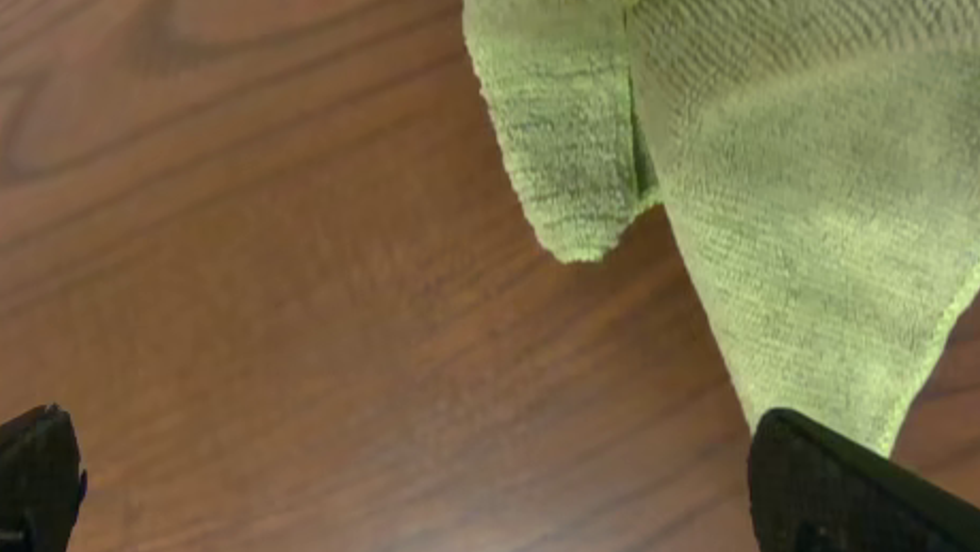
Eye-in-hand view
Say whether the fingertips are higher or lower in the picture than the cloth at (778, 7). In the picture, the fingertips appear lower than the cloth at (778, 7).
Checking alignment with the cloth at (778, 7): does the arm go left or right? With the gripper as reference, the cloth at (778, 7) sits to the right.
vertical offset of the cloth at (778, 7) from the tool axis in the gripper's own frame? For the arm to point straight at the cloth at (778, 7), its up/down shift in the gripper's own frame is 0.050 m up.
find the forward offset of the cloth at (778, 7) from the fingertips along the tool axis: Along the tool axis, the cloth at (778, 7) sits beyond the tool tip by 0.076 m.
